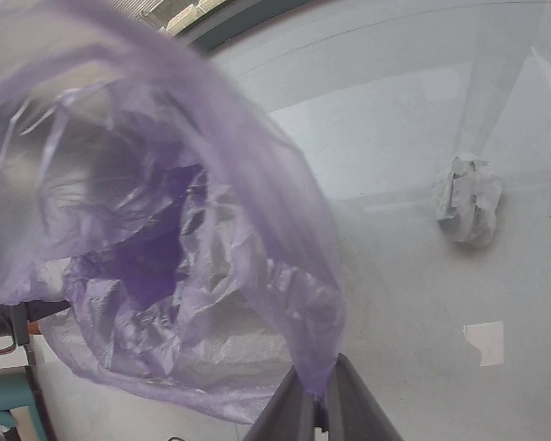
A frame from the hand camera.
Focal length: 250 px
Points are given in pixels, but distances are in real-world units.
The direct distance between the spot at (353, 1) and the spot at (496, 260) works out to 0.50m.
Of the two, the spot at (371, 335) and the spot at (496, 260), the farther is the spot at (371, 335).
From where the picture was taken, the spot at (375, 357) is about 0.26m away.
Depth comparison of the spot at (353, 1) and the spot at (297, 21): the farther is the spot at (297, 21).
